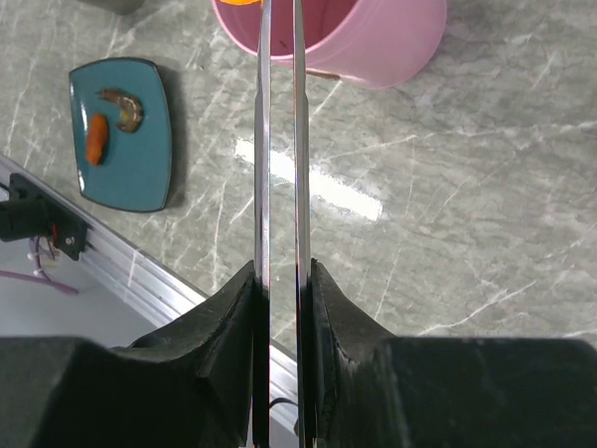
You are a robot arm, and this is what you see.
- Give me the depth of the spot at [406, 104]. (in mm)
- Somewhere near 329 mm.
- Find the distance between the spot at [532, 267] and the camera. (in mm)
- That's 307 mm.
- What is the distance between the camera and the spot at [177, 433] in mm?
- 61 mm from the camera.
- How far is the spot at [406, 104] from the spot at [228, 208] in mm?
- 223 mm or so.
- Give me the difference in range between the spot at [434, 65] and the spot at [354, 70], the first being farther. (in mm)
- Something like 65 mm.
- Estimate depth: the spot at [228, 208]. (in mm)
- It's roughly 446 mm from the lens.
- Taking 160 mm as the threshold, is the spot at [423, 224] beyond it from the camera?
- Yes.
